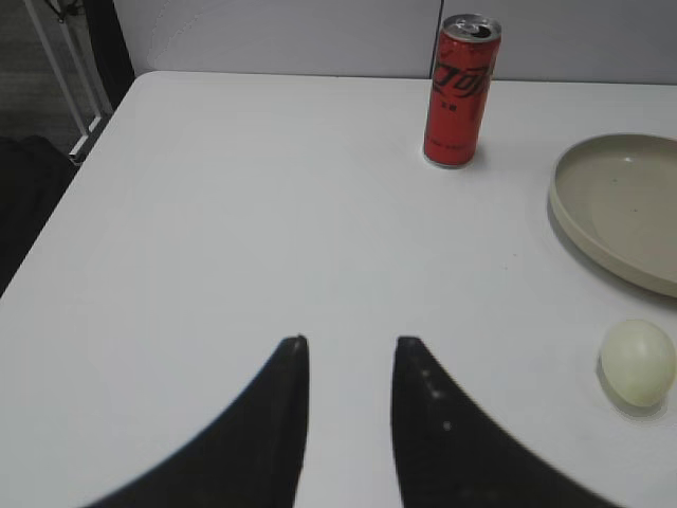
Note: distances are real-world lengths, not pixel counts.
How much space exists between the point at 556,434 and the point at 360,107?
16.08 inches

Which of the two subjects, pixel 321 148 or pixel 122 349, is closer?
pixel 122 349

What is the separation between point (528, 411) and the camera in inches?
13.67

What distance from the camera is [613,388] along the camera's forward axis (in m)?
0.348

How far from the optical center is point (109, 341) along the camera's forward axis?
1.308ft

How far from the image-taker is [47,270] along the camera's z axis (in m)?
0.449

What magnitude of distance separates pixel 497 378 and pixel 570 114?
0.360 metres

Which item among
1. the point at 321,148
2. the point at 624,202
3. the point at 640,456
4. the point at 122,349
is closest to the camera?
the point at 640,456

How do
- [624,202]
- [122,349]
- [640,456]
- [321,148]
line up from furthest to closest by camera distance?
[321,148] > [624,202] > [122,349] > [640,456]

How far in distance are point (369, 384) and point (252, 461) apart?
0.304m

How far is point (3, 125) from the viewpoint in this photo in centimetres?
204.4

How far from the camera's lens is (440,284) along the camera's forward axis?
421 millimetres

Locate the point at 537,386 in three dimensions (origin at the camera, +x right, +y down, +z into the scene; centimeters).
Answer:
(13.6, 10.3, 35.9)

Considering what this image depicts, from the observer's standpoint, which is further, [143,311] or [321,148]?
[321,148]

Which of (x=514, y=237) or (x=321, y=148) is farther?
(x=321, y=148)

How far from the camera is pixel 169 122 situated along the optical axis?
60.0cm

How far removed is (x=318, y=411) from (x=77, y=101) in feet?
6.476

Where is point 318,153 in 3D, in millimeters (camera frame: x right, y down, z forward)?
(-21, -87, 548)

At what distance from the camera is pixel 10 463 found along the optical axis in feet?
1.123

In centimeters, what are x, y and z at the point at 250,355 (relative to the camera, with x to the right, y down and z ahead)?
(-6.5, 8.7, 38.3)

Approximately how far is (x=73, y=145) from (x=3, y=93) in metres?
0.623

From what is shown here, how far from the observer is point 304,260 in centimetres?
44.3

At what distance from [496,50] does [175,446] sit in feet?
1.325
